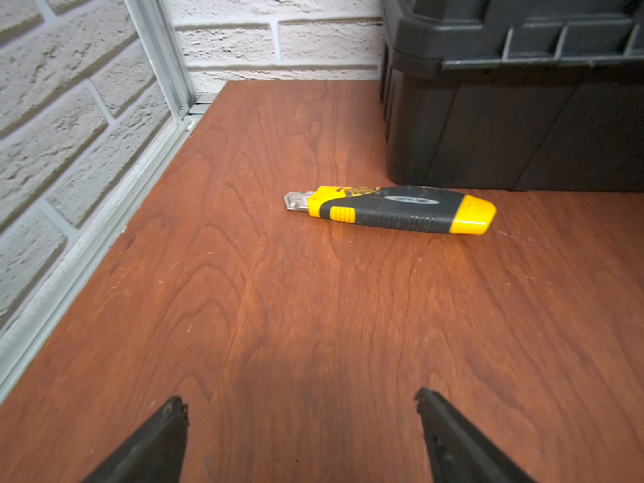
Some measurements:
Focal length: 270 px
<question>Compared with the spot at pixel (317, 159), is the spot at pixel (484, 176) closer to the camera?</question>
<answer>yes</answer>
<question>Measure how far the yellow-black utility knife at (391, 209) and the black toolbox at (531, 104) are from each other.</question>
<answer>About 0.102 m, straight-line.</answer>
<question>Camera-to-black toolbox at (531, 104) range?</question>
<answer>0.180 m, roughly.</answer>
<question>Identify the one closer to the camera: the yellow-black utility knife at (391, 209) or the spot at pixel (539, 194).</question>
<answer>The yellow-black utility knife at (391, 209) is in front.</answer>
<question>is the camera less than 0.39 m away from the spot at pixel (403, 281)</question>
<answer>yes</answer>
